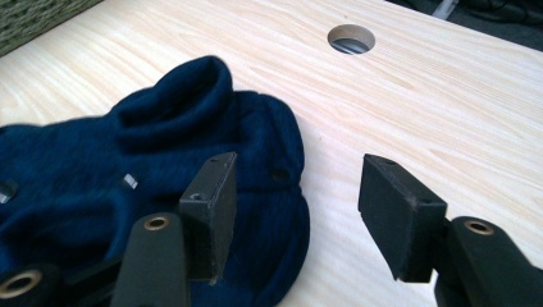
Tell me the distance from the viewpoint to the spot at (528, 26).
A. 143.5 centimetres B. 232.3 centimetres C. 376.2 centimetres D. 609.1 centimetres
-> A
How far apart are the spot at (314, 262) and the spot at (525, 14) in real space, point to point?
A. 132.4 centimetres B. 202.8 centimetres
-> B
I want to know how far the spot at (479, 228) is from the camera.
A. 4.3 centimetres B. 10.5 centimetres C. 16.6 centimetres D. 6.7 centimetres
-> D
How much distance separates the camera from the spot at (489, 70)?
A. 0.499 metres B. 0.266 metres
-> B
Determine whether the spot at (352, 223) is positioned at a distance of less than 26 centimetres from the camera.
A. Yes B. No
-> A
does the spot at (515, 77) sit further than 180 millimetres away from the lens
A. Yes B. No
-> A
